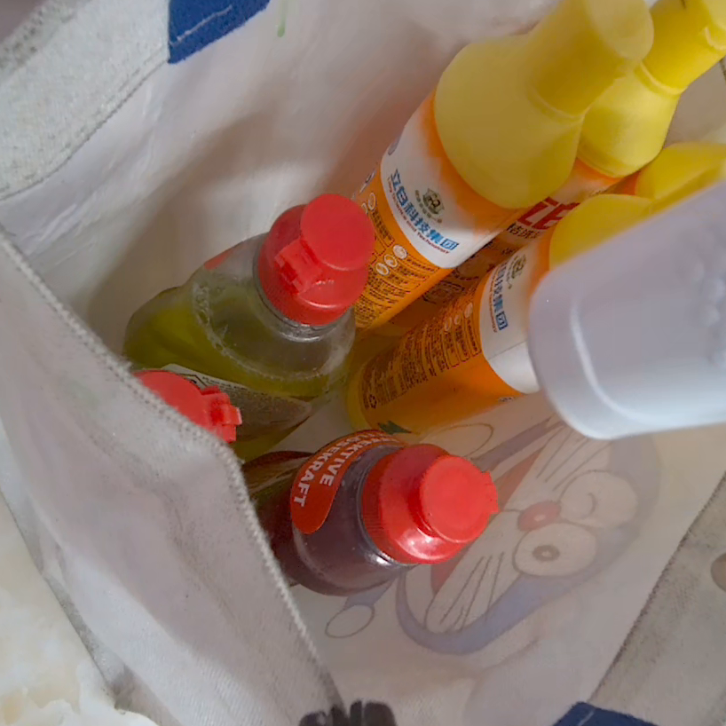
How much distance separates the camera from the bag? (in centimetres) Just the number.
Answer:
16.6
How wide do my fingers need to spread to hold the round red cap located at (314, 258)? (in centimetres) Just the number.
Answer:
3.0
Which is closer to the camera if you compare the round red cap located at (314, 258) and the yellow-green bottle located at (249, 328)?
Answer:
round red cap
